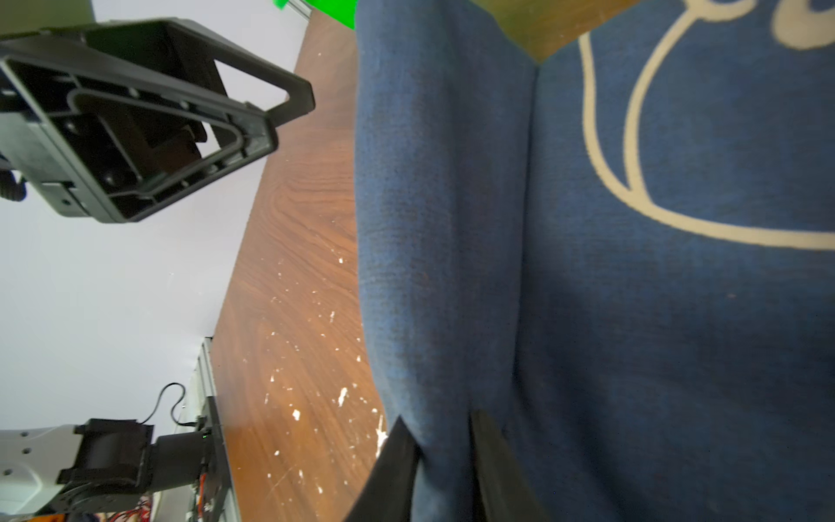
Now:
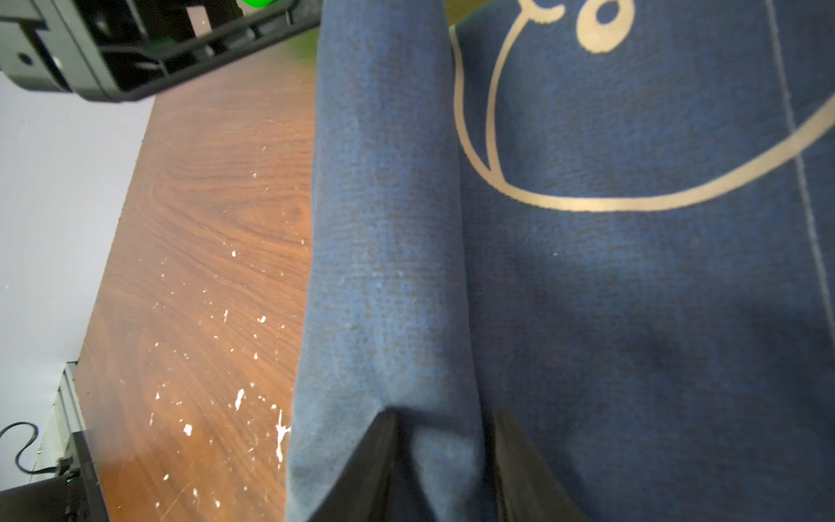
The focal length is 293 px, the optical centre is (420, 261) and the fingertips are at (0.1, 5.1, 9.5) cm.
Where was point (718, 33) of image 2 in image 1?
out of view
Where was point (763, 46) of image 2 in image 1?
out of view
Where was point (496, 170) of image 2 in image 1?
[639, 190]
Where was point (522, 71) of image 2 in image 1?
[685, 78]
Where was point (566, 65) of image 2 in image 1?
[753, 68]
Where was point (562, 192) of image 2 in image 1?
[746, 221]
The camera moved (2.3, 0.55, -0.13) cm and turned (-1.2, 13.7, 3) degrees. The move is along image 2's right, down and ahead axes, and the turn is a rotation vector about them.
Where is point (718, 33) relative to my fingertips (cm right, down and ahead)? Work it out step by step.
Match in image 1: out of view, so can't triangulate
Depth ≈ 9.2 cm
Right of the camera ≈ 9.4 cm
Down from the camera ≈ -6.7 cm
Offset = (right, down, depth) - fingertips = (9.4, -6.7, 9.2) - (0.1, 5.1, 9.5) = (9.3, -11.8, -0.3) cm
Is that point where the fingertips would close? no
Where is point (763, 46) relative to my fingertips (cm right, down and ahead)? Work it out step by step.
Match in image 1: out of view, so can't triangulate
Depth ≈ 8.7 cm
Right of the camera ≈ 10.2 cm
Down from the camera ≈ -6.0 cm
Offset = (right, down, depth) - fingertips = (10.2, -6.0, 8.7) - (0.1, 5.1, 9.5) = (10.1, -11.1, -0.8) cm
Is that point where the fingertips would close? no
